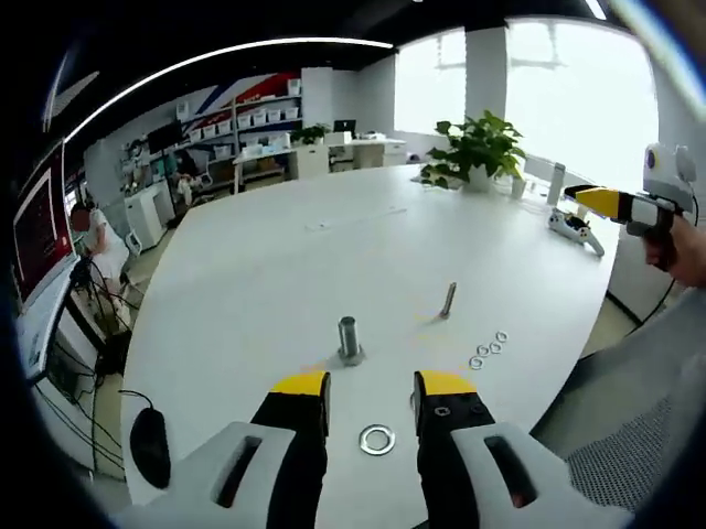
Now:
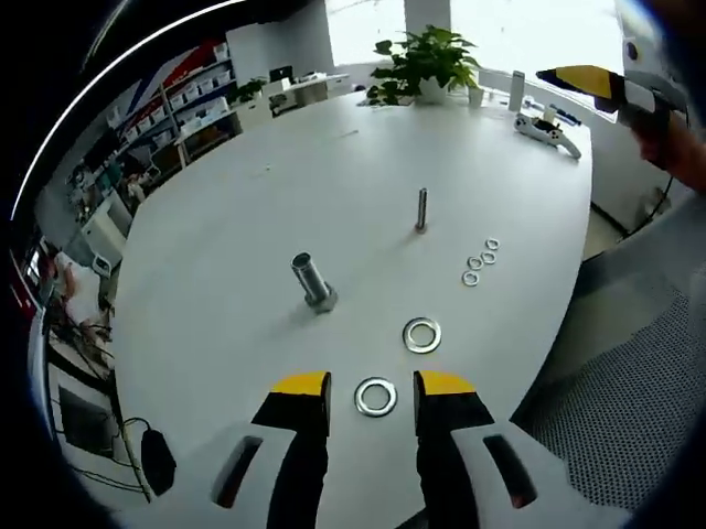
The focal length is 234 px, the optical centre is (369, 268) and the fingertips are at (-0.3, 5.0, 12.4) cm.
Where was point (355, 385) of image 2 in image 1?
[361, 429]
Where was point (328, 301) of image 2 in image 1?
[356, 357]
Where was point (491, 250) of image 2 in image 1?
[499, 342]
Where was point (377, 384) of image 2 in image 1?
[380, 430]
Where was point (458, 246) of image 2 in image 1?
[472, 334]
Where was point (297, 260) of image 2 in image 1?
[343, 320]
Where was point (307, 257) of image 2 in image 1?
[352, 320]
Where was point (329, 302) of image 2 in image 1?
[357, 358]
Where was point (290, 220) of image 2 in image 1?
[334, 282]
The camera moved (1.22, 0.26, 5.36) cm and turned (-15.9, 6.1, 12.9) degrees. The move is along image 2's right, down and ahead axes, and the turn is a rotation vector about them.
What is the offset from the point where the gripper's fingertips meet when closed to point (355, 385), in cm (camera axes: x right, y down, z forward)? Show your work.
Same point in image 1: (361, 429)
Lens distortion: too large to triangulate
Depth ≈ 18.6 cm
Right of the camera ≈ -1.2 cm
Down from the camera ≈ 10.2 cm
From the fingertips = (right, down, depth) − fingertips = (-1.2, 10.2, 18.6) − (-0.3, 5.0, 12.4) = (-0.9, 5.2, 6.2) cm
Between the fingers? no
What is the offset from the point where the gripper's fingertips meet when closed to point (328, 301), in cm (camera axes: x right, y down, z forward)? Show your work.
Same point in image 1: (356, 357)
Lens distortion: too large to triangulate
Depth ≈ 22.5 cm
Right of the camera = (x − centre x) × depth / focal length = (328 − 369) × 22.5 / 234 = -3.9 cm
Down from the camera = (y − centre y) × depth / focal length = (301 − 268) × 22.5 / 234 = 3.2 cm
From the fingertips = (right, down, depth) − fingertips = (-3.9, 3.2, 22.5) − (-0.3, 5.0, 12.4) = (-3.6, -1.8, 10.1) cm
Between the fingers? no
